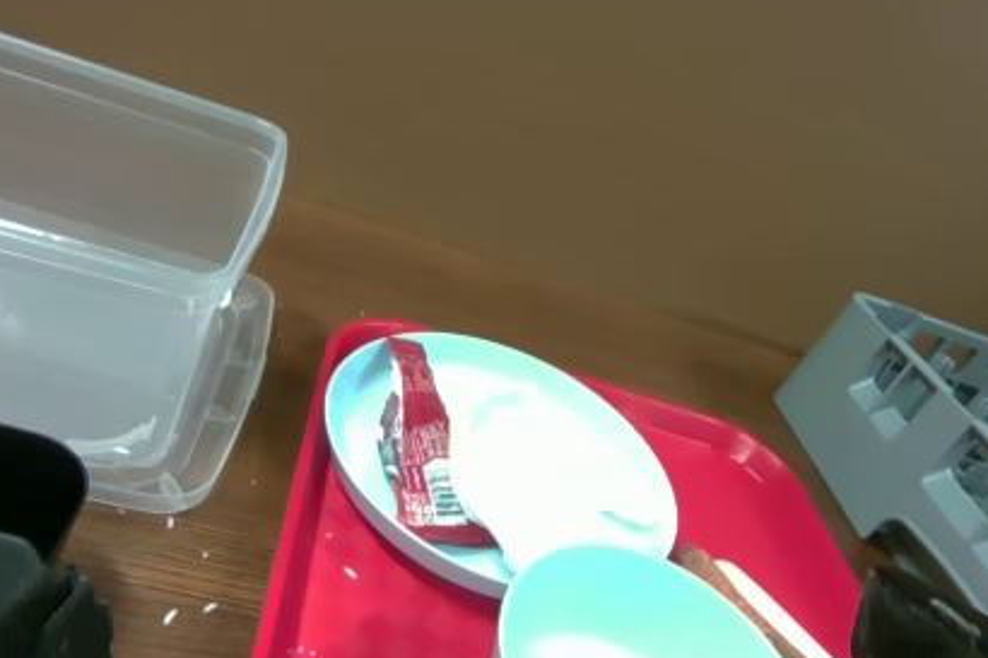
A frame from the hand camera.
the on-screen vertical direction for getting the plate at <483, 372> to the light blue bowl at <615, 625> is down
the light blue bowl at <615, 625> is the destination; in depth from the camera, the plate at <483, 372> goes closer
To line up with the gripper, the light blue bowl at <615, 625> must be moved to the left in this image.
